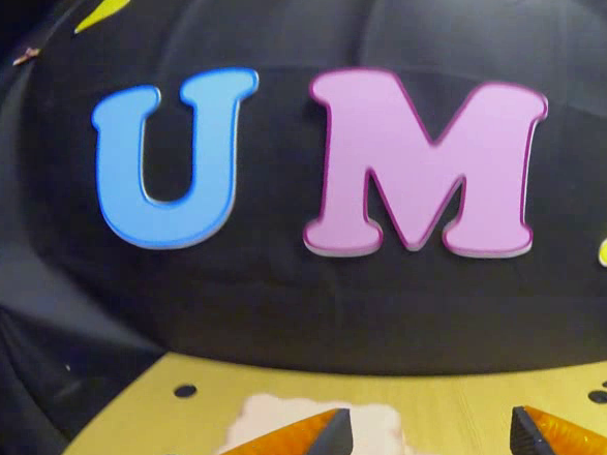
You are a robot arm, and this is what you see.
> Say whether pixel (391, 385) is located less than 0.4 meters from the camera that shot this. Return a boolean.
false
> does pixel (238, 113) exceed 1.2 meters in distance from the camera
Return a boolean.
false
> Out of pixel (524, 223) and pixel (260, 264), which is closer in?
pixel (524, 223)
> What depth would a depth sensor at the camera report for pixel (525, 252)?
0.428 meters
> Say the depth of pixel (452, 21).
0.391 meters
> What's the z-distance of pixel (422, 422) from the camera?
0.465 meters
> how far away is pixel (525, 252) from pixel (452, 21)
0.442 meters
